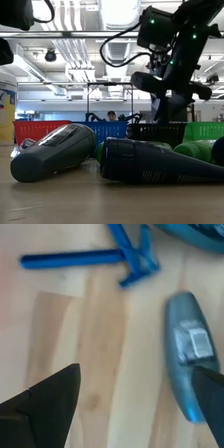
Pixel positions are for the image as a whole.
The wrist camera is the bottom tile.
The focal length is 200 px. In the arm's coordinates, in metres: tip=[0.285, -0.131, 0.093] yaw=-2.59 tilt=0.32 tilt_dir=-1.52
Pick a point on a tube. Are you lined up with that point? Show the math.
Tube: at (188, 355)
Going straight down, the gripper lands at: (115, 351)
Gap right in the image ≈ 0.061 m
Gap up in the image ≈ -0.001 m
Image right, in the arm's axes = (cos(yaw), sin(yaw)) = (cos(-2.59), sin(-2.59)) = (-0.852, -0.524)
Image up, in the arm's axes = (-sin(yaw), cos(yaw)) = (0.524, -0.852)
Move = gap right · image right + gap up · image up = 0.061 · (-0.852, -0.524) + (-0.001) · (0.524, -0.852) = (-0.052, -0.031) m
Goal = tip + move = (0.285, -0.131) + (-0.052, -0.031) = (0.233, -0.162) m
Length of the move = √((-0.052)² + (-0.031)²) = 0.061 m
Lined up (within 0.02 m)? 0.061 ≥ 0.02, so no
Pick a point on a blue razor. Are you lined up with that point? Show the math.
Blue razor: at (99, 257)
Going straight down, the gripper lands at: (115, 351)
Gap right in the image ≈ -0.016 m
Gap up in the image ≈ 0.085 m
Image right, in the arm's axes = (cos(yaw), sin(yaw)) = (cos(-2.59), sin(-2.59)) = (-0.852, -0.524)
Image up, in the arm's axes = (-sin(yaw), cos(yaw)) = (0.524, -0.852)
Move = gap right · image right + gap up · image up = -0.016 · (-0.852, -0.524) + 0.085 · (0.524, -0.852) = (0.058, -0.064) m
Goal = tip + move = (0.285, -0.131) + (0.058, -0.064) = (0.343, -0.195) m
Length of the move = √(0.058² + (-0.064)²) = 0.086 m
Lined up (within 0.02 m)? 0.086 ≥ 0.02, so no
